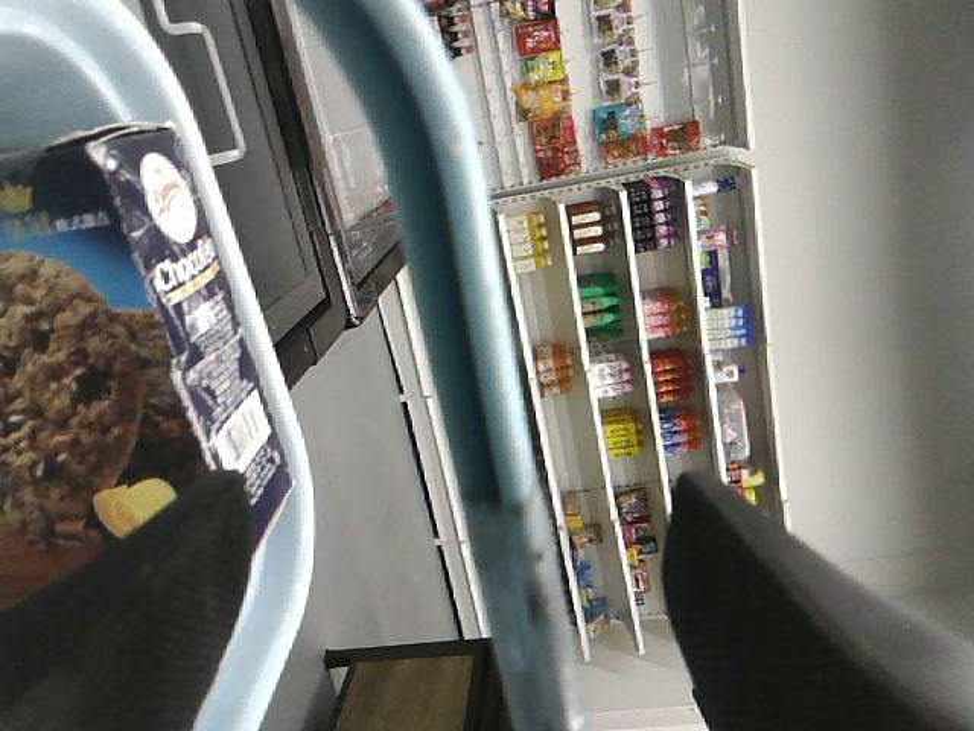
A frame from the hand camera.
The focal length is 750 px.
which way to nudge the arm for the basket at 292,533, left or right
left
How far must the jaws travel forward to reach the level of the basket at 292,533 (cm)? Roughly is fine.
13
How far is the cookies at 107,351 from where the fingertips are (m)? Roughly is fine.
0.14
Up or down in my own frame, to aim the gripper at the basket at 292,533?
down
